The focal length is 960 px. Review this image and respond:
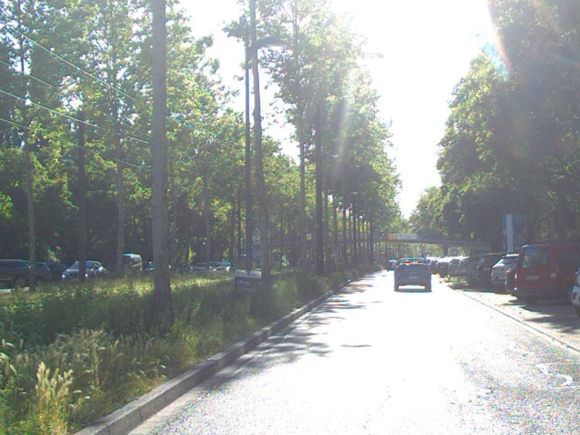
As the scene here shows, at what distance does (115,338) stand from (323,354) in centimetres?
475

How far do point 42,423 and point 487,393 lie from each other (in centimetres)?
516

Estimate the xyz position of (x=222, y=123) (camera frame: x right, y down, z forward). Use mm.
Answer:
(-5269, -7134, 78277)

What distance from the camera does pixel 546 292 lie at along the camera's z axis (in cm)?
2857

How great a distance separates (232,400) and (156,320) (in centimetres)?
407

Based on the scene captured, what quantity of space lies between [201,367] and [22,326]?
2334mm

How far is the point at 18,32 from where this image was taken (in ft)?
130

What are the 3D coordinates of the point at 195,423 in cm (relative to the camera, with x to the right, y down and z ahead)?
(-87, 183, 907)

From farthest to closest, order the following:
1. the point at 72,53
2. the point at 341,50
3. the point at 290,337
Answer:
the point at 72,53 → the point at 341,50 → the point at 290,337

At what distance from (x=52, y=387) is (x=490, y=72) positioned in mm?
35529

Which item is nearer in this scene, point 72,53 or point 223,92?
point 72,53

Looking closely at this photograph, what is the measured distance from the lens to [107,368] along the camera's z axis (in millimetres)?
10519

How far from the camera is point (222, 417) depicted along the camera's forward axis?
369 inches

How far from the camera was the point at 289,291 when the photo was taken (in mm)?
26889

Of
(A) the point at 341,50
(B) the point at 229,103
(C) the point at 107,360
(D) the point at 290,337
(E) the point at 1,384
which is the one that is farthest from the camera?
(B) the point at 229,103

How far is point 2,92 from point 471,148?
3072 cm

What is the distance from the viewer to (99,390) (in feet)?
30.8

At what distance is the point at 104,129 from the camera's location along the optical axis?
2237 inches

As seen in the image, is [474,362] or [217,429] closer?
[217,429]

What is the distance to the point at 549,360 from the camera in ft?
46.1

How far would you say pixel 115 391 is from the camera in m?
9.65

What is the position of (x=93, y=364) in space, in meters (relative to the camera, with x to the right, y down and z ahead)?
(-1.87, 1.35, 9.49)

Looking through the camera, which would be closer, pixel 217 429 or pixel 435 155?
pixel 217 429
